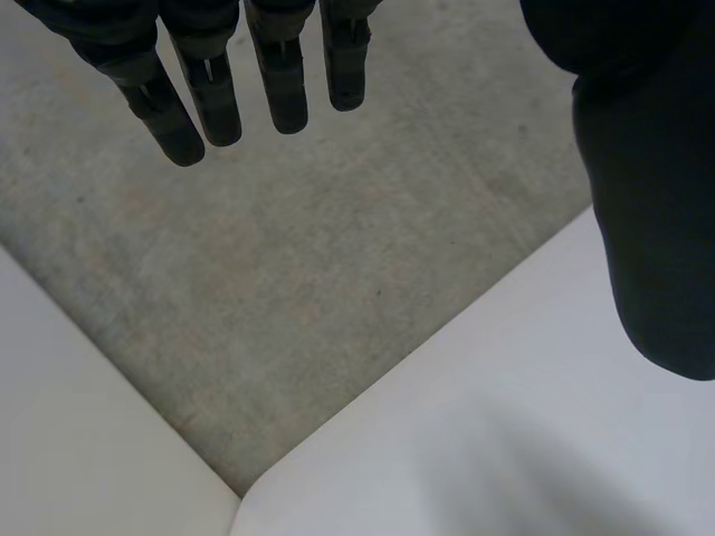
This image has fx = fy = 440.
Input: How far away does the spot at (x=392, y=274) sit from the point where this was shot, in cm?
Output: 64 cm
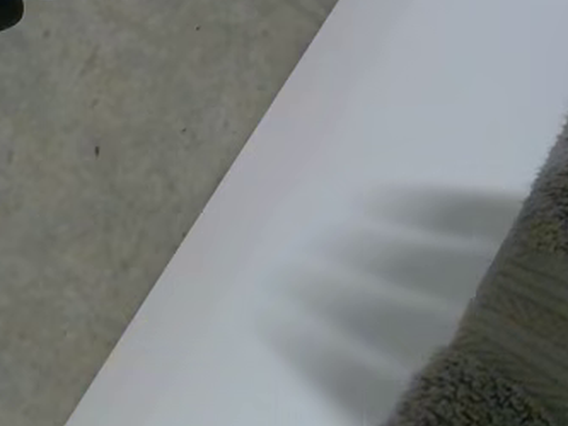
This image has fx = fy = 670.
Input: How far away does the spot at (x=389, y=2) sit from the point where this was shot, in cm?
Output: 48 cm
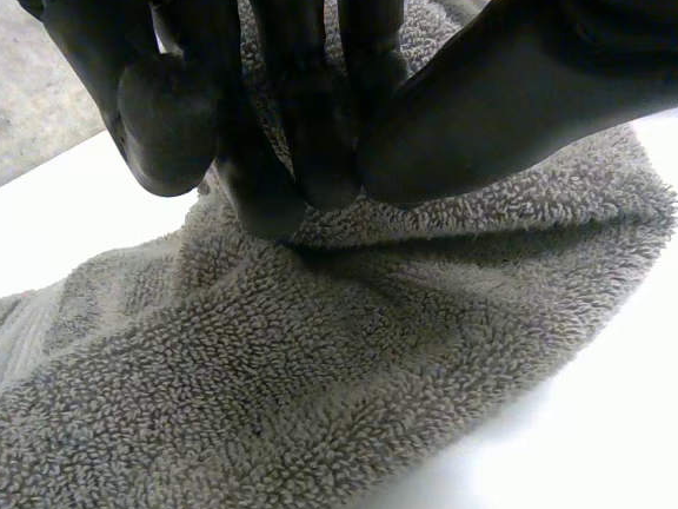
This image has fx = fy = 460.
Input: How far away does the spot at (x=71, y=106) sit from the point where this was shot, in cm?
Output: 67 cm
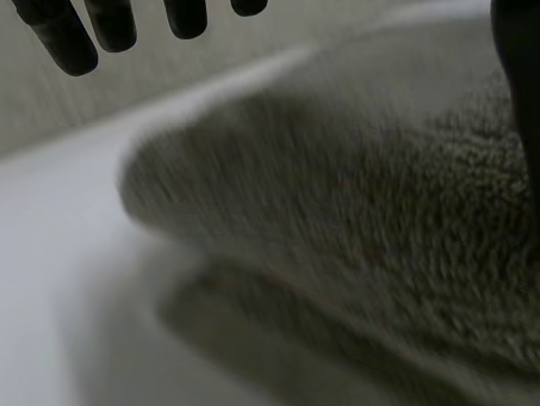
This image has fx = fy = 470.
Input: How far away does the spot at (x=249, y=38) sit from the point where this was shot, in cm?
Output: 71 cm
